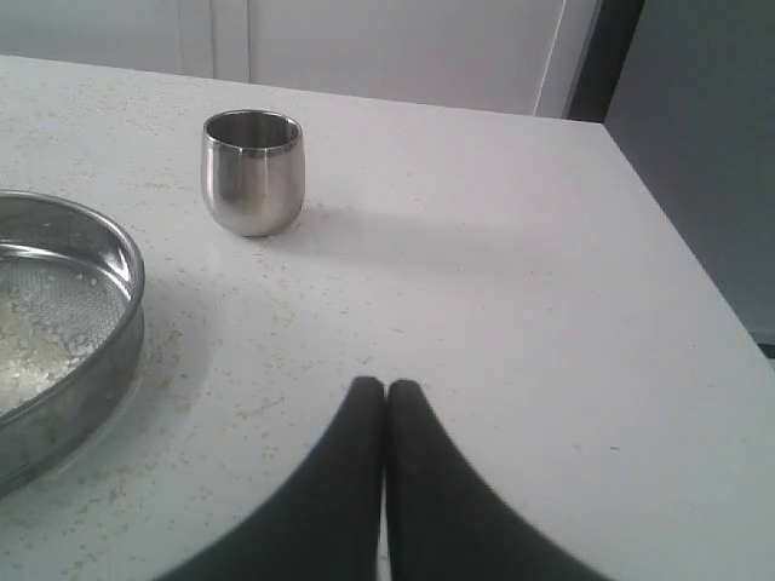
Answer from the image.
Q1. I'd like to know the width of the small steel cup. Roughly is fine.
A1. 72 millimeters

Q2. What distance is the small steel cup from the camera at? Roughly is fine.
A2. 410 millimeters

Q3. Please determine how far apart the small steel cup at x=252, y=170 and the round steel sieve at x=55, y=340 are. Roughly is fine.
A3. 160 millimeters

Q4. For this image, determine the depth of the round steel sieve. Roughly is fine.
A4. 344 millimeters

